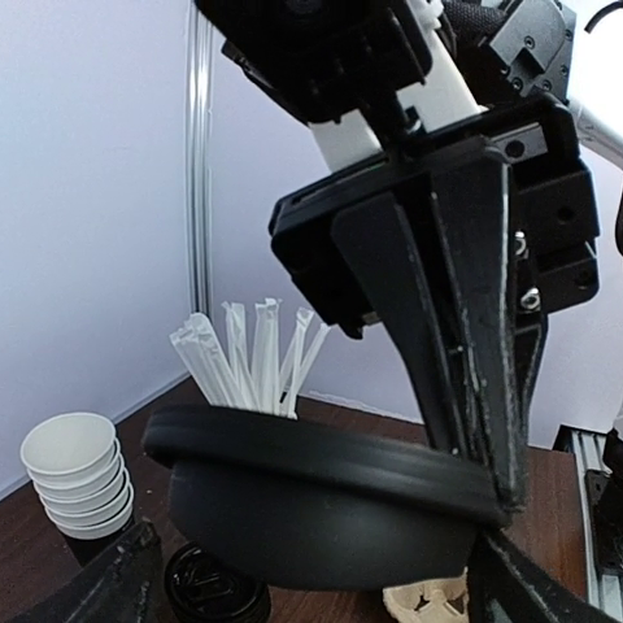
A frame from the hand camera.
Question for the scene: gripper goes 10 in ahead in its facing direction — is the topmost white-lined cup still beyond it? Return a boolean. false
Is the topmost white-lined cup positioned to the left or right of the gripper in this frame? left
